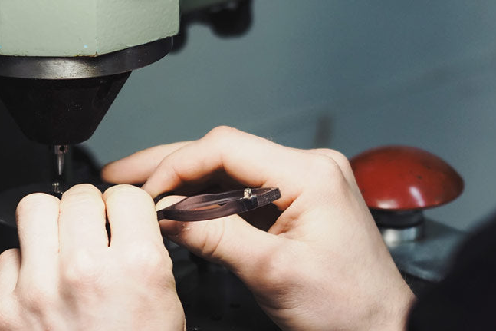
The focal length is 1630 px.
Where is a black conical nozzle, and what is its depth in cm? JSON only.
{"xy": [58, 105], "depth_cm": 74.2}
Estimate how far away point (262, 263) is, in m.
0.74
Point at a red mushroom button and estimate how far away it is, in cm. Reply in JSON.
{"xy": [405, 178], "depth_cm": 87.0}
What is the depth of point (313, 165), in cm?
77.2
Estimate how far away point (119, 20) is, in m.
0.71
